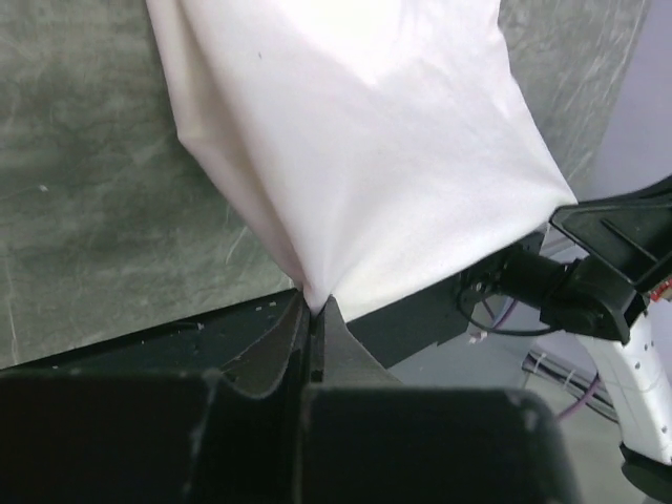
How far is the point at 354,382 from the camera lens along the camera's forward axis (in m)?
0.074

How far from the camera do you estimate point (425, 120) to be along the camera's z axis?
0.248 metres

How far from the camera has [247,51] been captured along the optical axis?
184mm

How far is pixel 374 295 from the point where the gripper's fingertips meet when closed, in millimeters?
28

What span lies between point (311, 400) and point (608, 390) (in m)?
0.556

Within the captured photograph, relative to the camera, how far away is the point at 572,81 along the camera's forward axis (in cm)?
47.4

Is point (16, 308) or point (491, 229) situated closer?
point (16, 308)

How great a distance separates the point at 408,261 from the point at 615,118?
0.641 metres

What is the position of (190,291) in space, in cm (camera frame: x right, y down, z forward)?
(-8.2, 2.1, 23.3)

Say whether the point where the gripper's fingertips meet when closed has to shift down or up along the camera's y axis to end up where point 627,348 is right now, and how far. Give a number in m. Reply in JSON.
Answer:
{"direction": "down", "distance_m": 0.077}

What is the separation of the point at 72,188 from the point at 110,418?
17.7cm

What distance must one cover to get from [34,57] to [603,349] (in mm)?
512

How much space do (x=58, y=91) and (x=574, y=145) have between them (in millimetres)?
594

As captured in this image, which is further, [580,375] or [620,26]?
[580,375]

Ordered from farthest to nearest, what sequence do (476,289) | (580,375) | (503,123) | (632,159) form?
1. (580,375)
2. (632,159)
3. (476,289)
4. (503,123)

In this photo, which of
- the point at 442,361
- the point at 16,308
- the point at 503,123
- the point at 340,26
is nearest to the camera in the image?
the point at 16,308

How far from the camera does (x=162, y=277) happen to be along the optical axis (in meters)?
0.218

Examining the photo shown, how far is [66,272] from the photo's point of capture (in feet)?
0.606

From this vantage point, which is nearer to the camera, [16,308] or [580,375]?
[16,308]

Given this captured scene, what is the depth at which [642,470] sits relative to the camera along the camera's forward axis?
0.487 metres

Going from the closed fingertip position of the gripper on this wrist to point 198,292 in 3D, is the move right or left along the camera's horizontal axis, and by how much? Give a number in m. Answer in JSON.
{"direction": "left", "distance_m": 0.072}

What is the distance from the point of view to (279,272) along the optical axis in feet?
0.899

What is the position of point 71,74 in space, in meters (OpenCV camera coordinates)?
(-0.103, -0.071, 0.160)

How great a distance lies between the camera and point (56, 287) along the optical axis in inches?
7.26

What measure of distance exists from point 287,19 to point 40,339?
0.628ft

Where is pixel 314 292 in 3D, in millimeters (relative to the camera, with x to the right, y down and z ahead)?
(-7, 13, 138)

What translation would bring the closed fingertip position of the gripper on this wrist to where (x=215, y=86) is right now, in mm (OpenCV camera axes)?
(-46, -92, 31)
